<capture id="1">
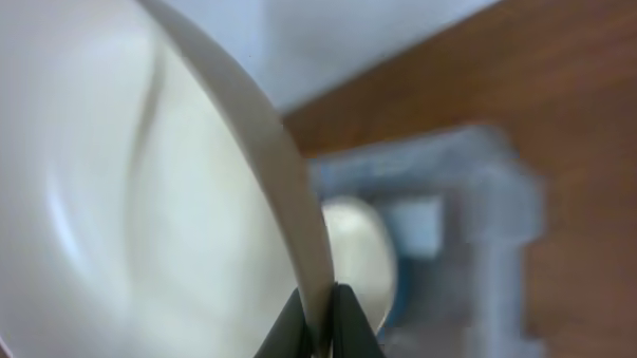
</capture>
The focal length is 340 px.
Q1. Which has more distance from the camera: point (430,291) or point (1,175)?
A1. point (430,291)

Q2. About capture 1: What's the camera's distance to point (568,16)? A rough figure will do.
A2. around 36 centimeters

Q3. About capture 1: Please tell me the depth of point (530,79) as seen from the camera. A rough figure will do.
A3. around 38 centimeters

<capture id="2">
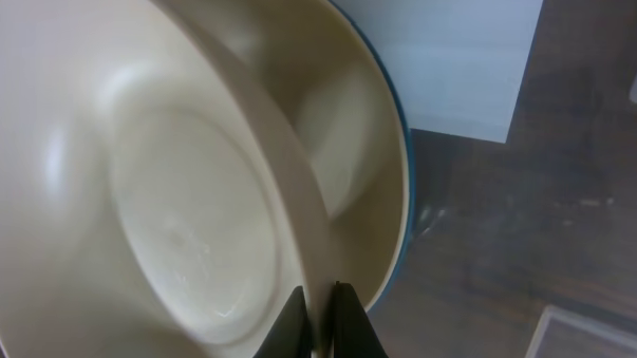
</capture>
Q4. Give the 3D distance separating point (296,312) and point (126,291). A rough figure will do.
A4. around 15 centimeters

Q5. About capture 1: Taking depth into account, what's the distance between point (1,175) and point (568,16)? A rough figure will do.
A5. around 49 centimeters

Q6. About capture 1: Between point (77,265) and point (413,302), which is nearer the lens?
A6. point (77,265)

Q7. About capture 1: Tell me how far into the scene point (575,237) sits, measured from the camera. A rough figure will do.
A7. around 33 centimeters

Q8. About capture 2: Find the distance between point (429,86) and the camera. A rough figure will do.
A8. around 18 centimeters

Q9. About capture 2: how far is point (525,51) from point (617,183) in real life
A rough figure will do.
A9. around 7 centimeters

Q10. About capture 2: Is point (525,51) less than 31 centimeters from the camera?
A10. yes

